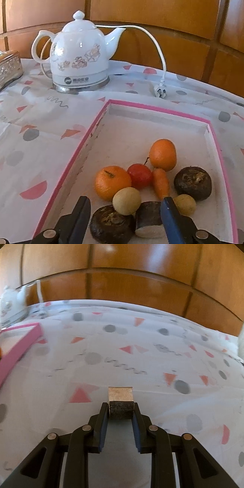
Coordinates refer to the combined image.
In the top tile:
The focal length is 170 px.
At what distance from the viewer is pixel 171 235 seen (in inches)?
2.98

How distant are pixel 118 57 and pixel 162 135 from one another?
13.07 inches

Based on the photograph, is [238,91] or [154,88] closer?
[154,88]

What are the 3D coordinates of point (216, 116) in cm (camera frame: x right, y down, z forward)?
(21.2, -2.0, 35.1)

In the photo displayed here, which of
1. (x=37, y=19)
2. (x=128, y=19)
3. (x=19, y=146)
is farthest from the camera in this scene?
(x=37, y=19)

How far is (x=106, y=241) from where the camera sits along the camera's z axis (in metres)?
0.122

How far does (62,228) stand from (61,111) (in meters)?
0.270

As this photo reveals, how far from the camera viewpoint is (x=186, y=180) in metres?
0.180

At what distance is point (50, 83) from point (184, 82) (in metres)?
0.362

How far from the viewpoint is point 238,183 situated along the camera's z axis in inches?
8.34

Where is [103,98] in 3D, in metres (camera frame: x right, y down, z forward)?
(-0.038, -0.049, 0.360)

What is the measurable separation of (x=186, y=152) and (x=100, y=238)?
0.180m

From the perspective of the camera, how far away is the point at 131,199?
13.9 centimetres

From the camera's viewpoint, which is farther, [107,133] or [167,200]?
[107,133]

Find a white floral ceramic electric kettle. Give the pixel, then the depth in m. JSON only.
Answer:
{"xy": [78, 56], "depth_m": 0.355}

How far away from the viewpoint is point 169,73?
1.534ft

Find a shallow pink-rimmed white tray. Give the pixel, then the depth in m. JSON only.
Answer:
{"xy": [81, 152], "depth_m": 0.210}

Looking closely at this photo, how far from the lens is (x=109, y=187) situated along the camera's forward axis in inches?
6.23

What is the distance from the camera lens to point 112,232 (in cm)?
12.5

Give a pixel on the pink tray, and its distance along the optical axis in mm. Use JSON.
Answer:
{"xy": [58, 192], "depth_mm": 157}
